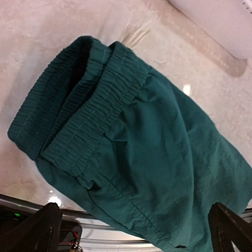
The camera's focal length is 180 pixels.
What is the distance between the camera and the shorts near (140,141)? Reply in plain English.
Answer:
Approximately 219 millimeters.
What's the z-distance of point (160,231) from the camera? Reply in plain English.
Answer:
Roughly 245 millimeters.
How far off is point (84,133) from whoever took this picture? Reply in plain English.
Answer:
It's about 186 millimeters away.
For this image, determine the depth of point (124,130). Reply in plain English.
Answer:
211 millimeters or so.
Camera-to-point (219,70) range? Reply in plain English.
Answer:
Depth: 353 millimeters.
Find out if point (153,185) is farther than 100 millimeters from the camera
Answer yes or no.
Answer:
Yes
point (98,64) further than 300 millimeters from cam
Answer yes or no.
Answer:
No
